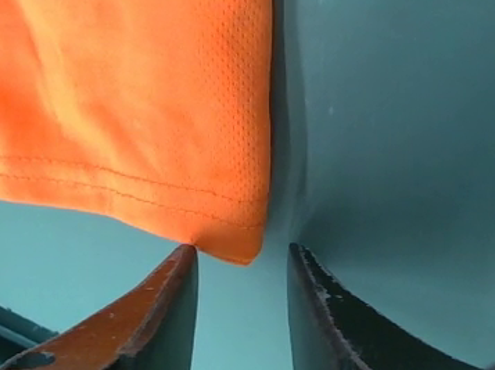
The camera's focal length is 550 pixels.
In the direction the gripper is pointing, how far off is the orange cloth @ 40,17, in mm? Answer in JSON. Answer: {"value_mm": 57}
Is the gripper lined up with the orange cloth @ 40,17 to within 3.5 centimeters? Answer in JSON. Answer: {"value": false}
